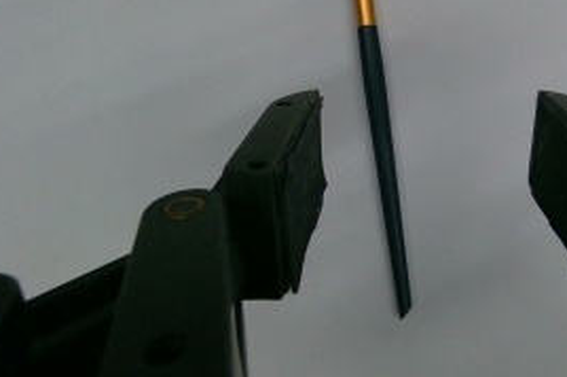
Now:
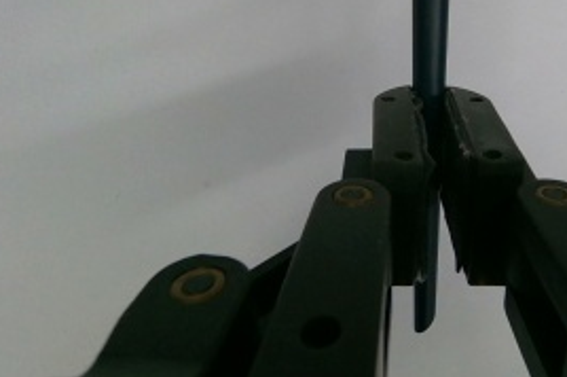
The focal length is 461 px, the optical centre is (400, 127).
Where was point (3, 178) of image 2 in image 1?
[127, 199]
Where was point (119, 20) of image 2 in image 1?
[216, 67]
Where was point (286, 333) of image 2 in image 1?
on the gripper
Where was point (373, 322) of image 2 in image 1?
on the gripper
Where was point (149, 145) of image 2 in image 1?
hidden
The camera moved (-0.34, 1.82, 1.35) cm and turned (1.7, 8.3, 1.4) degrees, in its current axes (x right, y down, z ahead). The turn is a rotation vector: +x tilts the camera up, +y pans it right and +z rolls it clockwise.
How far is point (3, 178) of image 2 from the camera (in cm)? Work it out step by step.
Same point in image 1: (127, 199)
Lens distortion: small
Without the rotation = (127, 199) rotated by (-1.7, -8.3, -1.4) degrees = (28, 230)
Disparity in y = 230 − 178 = 52 px
Pixels from centre = 230 − 127 = 103 px
Depth = (focal length × move down − pixels from centre × move ahead) ÷ disparity = (461 × 1.82 − 103 × 1.35) ÷ 52 = (839.02 − 139.05) ÷ 52 = 699.97 ÷ 52 = 13.5 cm
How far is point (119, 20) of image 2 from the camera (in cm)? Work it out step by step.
Same point in image 1: (216, 67)
Lens distortion: small
Without the rotation = (216, 67) rotated by (-1.7, -8.3, -1.4) degrees = (133, 83)
Disparity in y = 83 − 20 = 63 px
Pixels from centre = 83 − 127 = -44 px
Depth = (focal length × move down − pixels from centre × move ahead) ÷ disparity = (461 × 1.82 − (-44) × 1.35) ÷ 63 = (839.02 − (-59.4)) ÷ 63 = 898.42 ÷ 63 = 14.3 cm
